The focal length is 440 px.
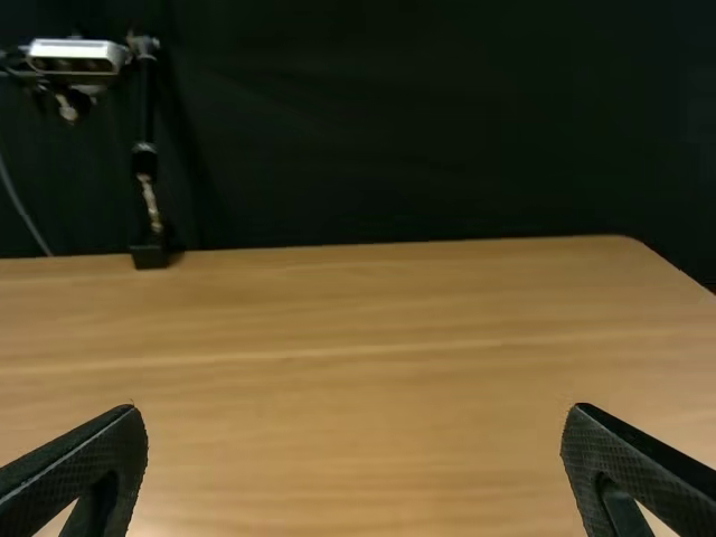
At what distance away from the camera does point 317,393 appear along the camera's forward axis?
391 mm

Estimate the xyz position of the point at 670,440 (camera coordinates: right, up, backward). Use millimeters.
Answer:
(257, -136, -345)

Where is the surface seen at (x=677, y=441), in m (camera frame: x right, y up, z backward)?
(0.261, -0.137, -0.343)

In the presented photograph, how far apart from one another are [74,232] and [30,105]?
0.194m

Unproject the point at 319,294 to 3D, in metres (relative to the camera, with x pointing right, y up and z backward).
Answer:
(-0.038, -0.029, -0.529)

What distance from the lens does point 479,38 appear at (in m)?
0.595

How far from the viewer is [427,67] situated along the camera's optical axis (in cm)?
61.1

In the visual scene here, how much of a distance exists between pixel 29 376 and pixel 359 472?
1.087 ft

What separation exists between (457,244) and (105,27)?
57.1 centimetres

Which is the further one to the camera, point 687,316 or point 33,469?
point 687,316

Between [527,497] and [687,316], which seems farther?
[687,316]

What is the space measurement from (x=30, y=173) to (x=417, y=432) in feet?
2.209

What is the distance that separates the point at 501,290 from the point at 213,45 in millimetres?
505

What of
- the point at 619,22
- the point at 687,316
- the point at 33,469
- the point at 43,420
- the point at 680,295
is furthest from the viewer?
the point at 619,22

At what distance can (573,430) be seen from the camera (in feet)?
0.296

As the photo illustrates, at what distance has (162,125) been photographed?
0.639 meters

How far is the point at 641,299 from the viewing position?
0.518 metres

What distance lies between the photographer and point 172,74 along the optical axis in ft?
1.990

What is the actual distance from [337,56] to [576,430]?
0.613 m

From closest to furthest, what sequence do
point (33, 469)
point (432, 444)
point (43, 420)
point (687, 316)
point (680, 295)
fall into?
point (33, 469) < point (432, 444) < point (43, 420) < point (687, 316) < point (680, 295)

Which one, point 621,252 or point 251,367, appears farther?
point 621,252

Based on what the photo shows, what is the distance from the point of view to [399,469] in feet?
1.064

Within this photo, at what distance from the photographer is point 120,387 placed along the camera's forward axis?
0.399 meters
